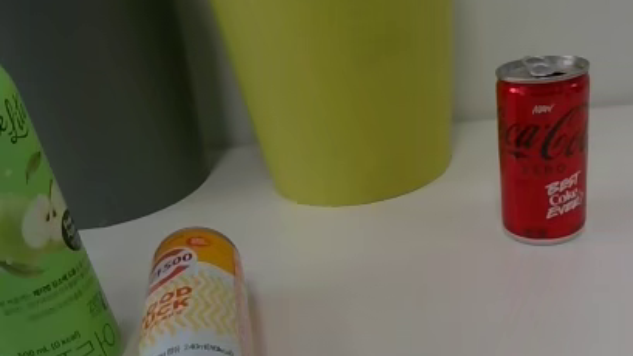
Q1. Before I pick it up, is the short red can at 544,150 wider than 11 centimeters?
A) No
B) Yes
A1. A) No

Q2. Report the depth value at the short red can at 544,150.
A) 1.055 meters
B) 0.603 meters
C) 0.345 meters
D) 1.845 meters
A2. C) 0.345 meters

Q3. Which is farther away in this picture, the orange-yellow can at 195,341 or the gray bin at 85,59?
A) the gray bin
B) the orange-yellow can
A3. A) the gray bin

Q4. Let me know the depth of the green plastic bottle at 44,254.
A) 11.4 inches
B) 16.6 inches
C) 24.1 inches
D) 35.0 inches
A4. A) 11.4 inches

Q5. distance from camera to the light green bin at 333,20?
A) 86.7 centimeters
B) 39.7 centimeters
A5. B) 39.7 centimeters

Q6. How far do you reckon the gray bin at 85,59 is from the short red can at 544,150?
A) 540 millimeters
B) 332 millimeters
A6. B) 332 millimeters

